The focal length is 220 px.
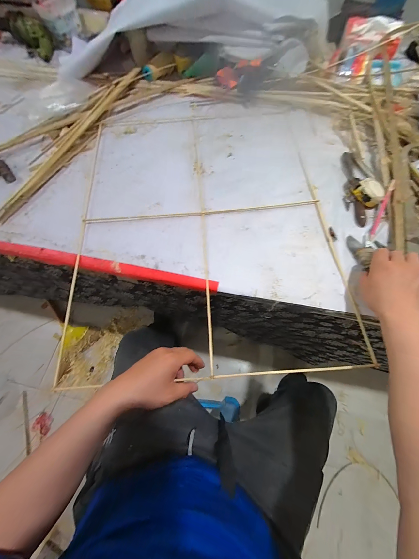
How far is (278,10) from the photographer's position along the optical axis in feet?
2.341

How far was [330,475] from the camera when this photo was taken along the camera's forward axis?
0.966m

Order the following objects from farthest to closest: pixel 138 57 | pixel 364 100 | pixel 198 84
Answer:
pixel 138 57 → pixel 198 84 → pixel 364 100

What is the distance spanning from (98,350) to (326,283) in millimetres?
1145

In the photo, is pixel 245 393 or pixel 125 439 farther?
pixel 245 393

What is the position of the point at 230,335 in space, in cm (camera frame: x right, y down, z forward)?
(11.0, 29.8, 117.0)

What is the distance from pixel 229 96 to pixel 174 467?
1.021 metres

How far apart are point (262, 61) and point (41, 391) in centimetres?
165.9

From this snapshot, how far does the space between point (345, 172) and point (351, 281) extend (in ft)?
1.075

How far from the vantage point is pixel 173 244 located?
531 millimetres

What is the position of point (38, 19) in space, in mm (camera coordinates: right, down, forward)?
(-722, -1095, 925)

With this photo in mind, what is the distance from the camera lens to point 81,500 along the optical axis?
1.414 ft

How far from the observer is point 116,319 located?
122.6 cm

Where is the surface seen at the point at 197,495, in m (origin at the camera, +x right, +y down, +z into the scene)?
(-0.019, 0.346, 0.353)

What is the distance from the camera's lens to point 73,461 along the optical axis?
0.955ft

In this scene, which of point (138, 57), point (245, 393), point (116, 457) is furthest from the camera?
point (245, 393)

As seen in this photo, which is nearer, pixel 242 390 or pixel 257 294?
pixel 257 294

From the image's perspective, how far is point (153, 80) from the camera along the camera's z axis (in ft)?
2.615

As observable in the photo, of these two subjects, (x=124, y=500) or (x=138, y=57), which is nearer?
(x=124, y=500)

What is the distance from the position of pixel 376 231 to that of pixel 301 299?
254 millimetres

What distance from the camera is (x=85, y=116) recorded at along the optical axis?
72.3 centimetres

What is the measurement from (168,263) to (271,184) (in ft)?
1.154

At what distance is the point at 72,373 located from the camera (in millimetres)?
1130
